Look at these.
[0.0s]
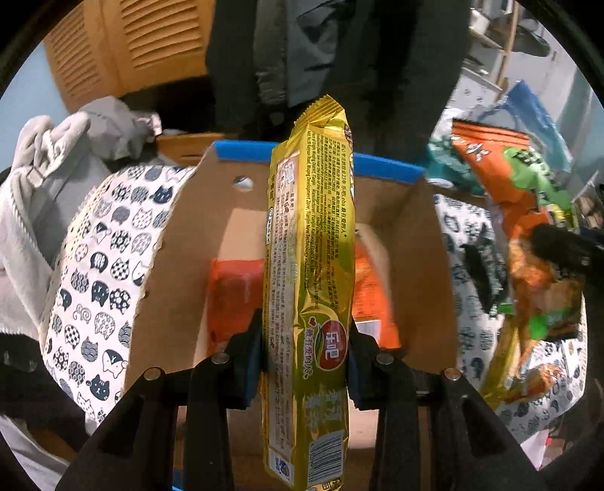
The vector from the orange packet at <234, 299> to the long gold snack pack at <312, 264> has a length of 160 millimetres.
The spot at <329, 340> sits 82 millimetres from the camera.
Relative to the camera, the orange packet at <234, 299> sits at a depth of 222 millimetres.
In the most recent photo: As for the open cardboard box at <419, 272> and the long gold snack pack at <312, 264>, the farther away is the open cardboard box.
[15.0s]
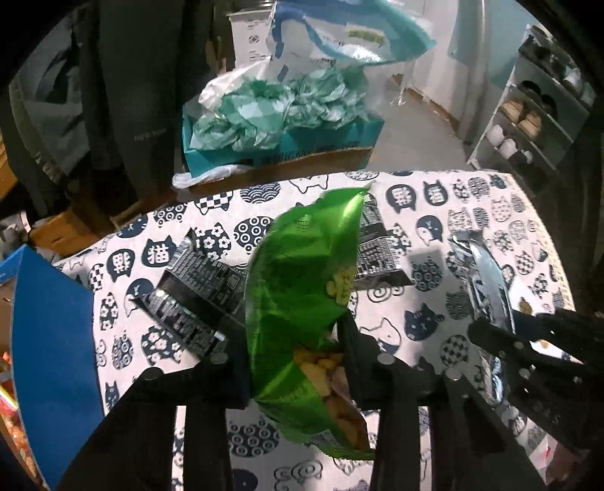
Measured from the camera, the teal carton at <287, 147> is 327 millimetres away.
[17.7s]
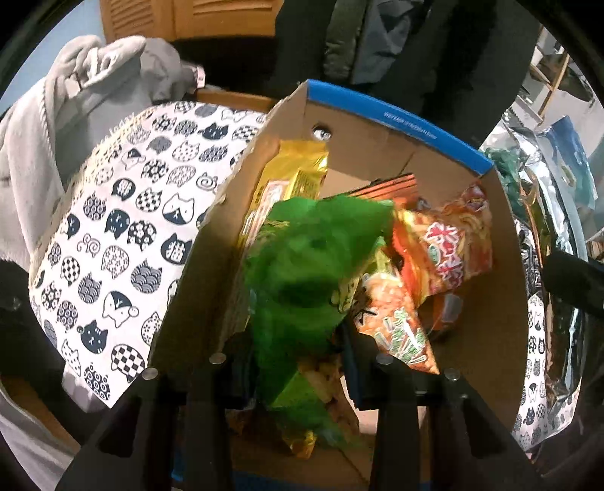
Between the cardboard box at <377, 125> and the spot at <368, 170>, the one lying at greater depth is the spot at <368, 170>.
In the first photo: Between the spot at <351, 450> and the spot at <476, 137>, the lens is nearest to the spot at <476, 137>.
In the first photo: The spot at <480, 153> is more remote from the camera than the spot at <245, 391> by 43 millimetres.
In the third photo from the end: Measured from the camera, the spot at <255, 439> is 179 millimetres away.
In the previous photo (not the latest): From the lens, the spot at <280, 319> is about 88 millimetres away.
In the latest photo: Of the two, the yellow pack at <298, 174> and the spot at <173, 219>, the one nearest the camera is the yellow pack at <298, 174>.
